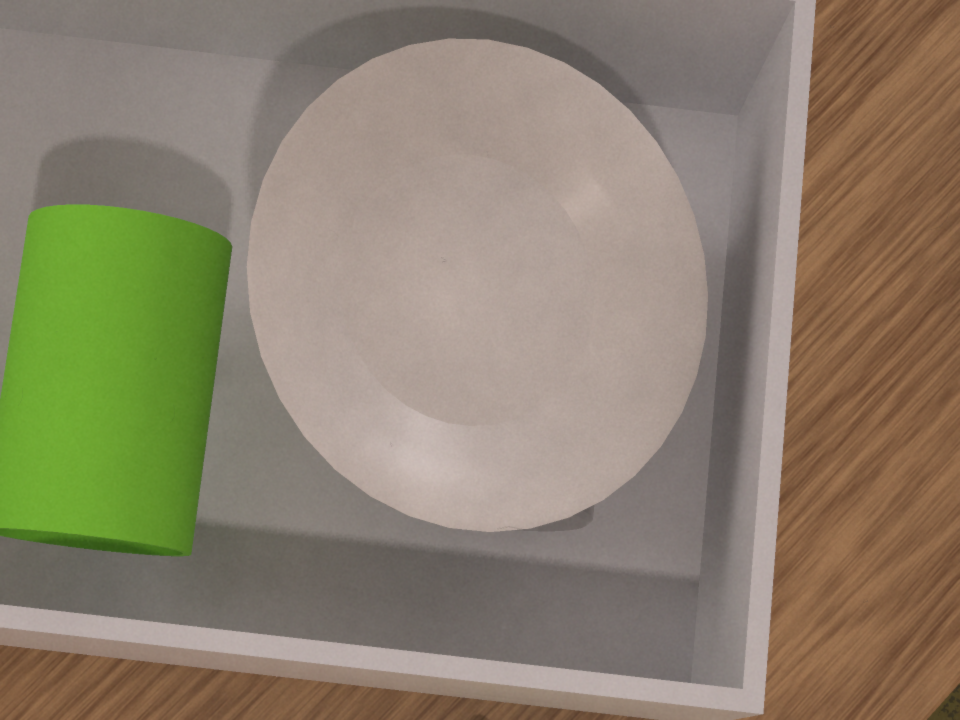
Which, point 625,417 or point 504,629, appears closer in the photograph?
point 625,417

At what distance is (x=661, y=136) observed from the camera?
2.530 feet

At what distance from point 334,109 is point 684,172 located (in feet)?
0.660

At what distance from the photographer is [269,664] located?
64.0 cm

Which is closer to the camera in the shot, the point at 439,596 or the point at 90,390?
the point at 90,390

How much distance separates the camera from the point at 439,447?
2.069 ft

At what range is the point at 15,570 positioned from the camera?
28.36 inches

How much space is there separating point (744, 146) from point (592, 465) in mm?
174

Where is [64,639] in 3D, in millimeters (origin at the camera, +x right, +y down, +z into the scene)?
(-142, 96, 629)

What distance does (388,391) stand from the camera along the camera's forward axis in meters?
0.631

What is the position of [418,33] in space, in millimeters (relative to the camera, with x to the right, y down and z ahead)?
(-24, -129, 727)

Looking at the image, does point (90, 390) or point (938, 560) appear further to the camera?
point (938, 560)

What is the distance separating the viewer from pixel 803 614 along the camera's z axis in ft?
2.401

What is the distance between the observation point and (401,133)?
63.8cm

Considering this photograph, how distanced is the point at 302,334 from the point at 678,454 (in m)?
0.196

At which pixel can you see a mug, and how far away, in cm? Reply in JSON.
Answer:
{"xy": [110, 379], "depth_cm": 62.7}

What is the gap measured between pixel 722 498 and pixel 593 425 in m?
0.074

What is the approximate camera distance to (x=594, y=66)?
740 millimetres
